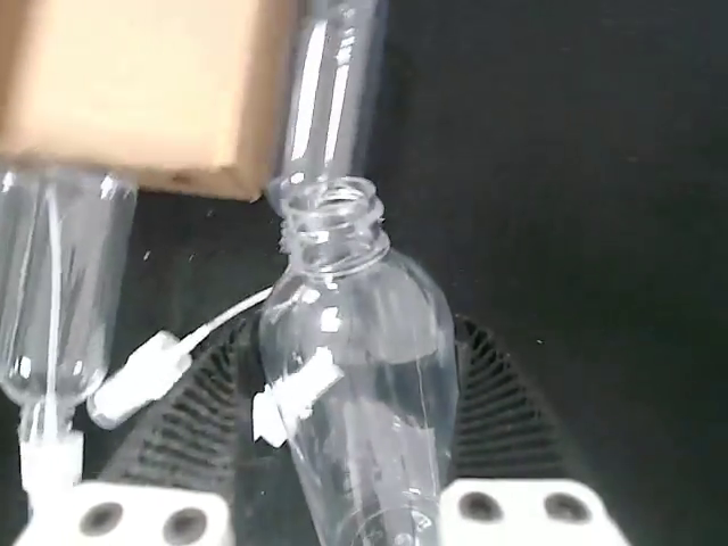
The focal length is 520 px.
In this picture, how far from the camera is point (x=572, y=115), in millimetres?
Its depth is about 237mm.
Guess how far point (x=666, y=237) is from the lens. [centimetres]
Roughly 23.0cm from the viewpoint.
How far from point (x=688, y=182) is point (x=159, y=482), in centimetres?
I'd say 24.4cm.
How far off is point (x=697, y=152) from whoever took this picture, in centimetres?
23.4cm from the camera.
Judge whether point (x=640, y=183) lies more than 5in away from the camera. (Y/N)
Y.
